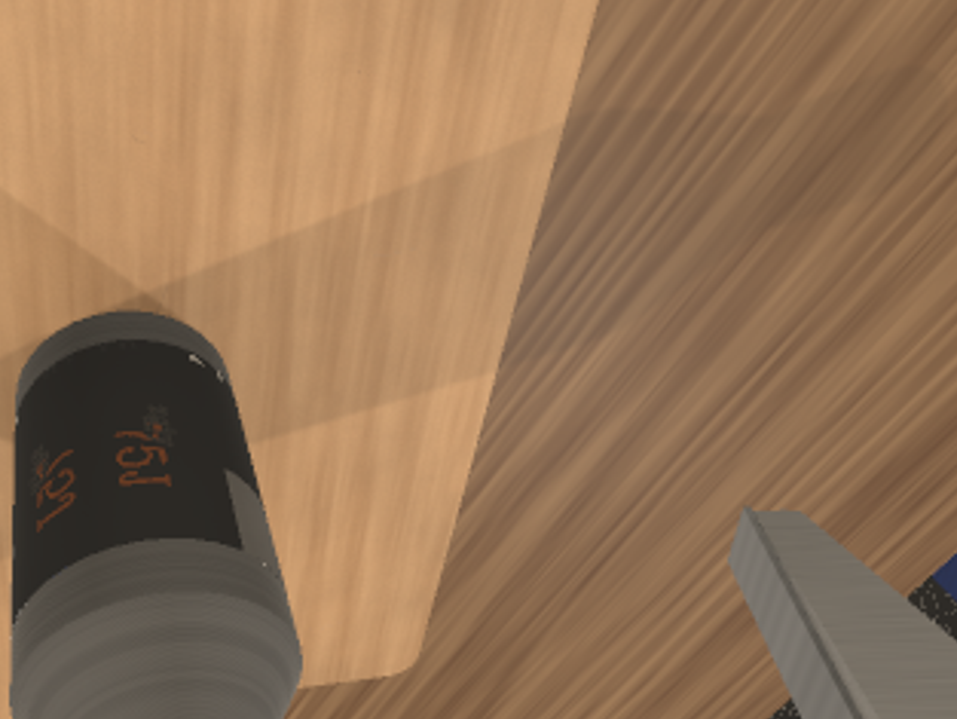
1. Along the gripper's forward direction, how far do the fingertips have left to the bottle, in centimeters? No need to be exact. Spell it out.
Six centimetres.
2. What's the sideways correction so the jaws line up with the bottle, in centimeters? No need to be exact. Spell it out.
Three centimetres left.
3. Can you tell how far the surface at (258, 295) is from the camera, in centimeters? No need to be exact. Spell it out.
Twenty-nine centimetres.
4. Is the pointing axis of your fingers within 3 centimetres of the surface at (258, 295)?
Nope.
